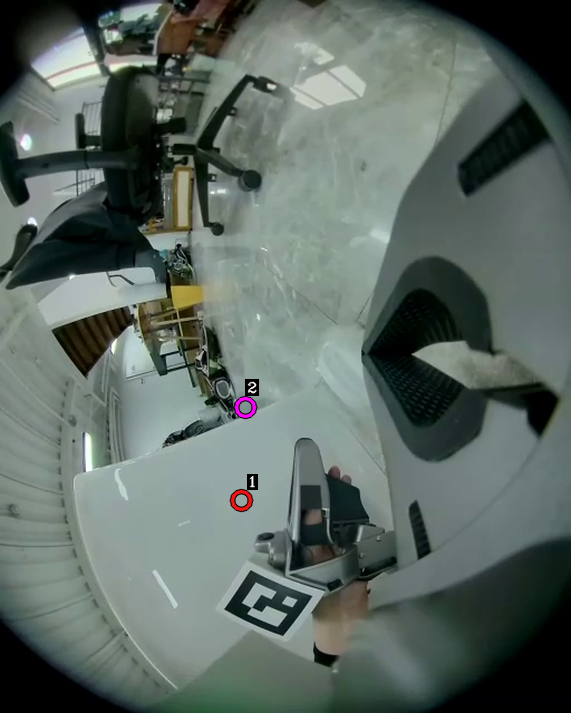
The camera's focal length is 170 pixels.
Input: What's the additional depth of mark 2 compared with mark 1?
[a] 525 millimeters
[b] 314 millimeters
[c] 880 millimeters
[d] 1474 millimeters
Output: c
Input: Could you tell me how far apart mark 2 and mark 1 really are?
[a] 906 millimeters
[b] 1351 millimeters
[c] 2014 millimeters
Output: a
